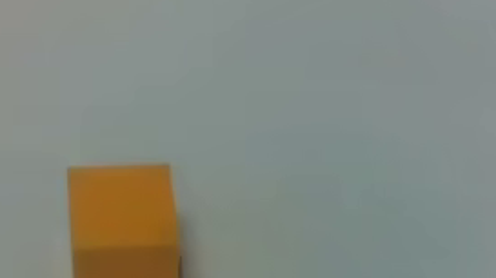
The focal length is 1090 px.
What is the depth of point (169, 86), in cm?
51.4
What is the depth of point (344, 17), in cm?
55.5
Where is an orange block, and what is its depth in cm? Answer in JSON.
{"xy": [126, 229], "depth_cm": 40.6}
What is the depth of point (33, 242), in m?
0.450
